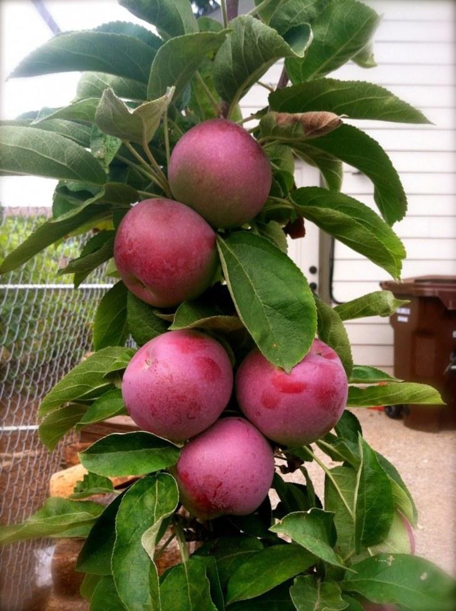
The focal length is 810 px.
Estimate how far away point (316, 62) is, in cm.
56.1
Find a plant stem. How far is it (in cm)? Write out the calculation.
Location: (332, 480)
Endpoints: (305, 446), (354, 520)
Size in pixels = sqrt((354 - 305)^2 + (520 - 446)^2) = 89 px
Physical size: about 6.4 cm
Distance = focal length * physical size / size in pixels = 810 * 6.4 / 89 = 58.2 cm
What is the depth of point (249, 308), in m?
0.506
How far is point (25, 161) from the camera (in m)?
0.516
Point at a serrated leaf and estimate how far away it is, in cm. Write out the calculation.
Location: (345, 100)
Endpoints: (272, 93), (429, 122)
Size in pixels = sqrt((429 - 272)^2 + (122 - 93)^2) = 160 px
Physical size: about 10.4 cm
Distance = focal length * physical size / size in pixels = 810 * 10.4 / 160 = 52.6 cm
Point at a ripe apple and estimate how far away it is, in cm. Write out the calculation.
Location: (293, 394)
Endpoints: (238, 399), (346, 391)
Size in pixels = sqrt((346 - 238)^2 + (399 - 391)^2) = 108 px
Physical size: about 6.8 cm
Distance = focal length * physical size / size in pixels = 810 * 6.8 / 108 = 51.0 cm
